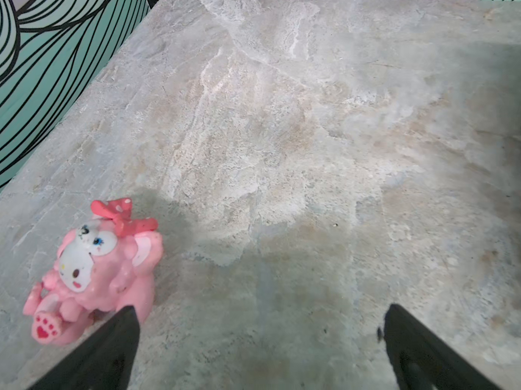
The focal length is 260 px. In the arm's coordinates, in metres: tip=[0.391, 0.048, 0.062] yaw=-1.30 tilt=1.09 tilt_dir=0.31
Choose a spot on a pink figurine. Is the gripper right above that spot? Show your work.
Pink figurine: pixel (94, 269)
Where the gripper would land: (266, 333)
Error right in the picture ≈ -0.080 m
Error up in the picture ≈ 0.022 m
Picture right, in the arm's axes = (cos(yaw), sin(yaw)) = (cos(-1.30), sin(-1.30)) = (0.267, -0.964)
Picture up, in the arm's axes = (-sin(yaw), cos(yaw)) = (0.964, 0.267)
Move = error right × picture right + error up × picture up = -0.080 × (0.267, -0.964) + 0.022 × (0.964, 0.267) = (0.000, 0.083) m
New position = tip + move = (0.391, 0.048) + (0.000, 0.083) = (0.391, 0.131) m
Distance to move = √(0.000² + 0.083²) = 0.083 m
Lined up (within 0.02 m)? 0.083 ≥ 0.02, so no
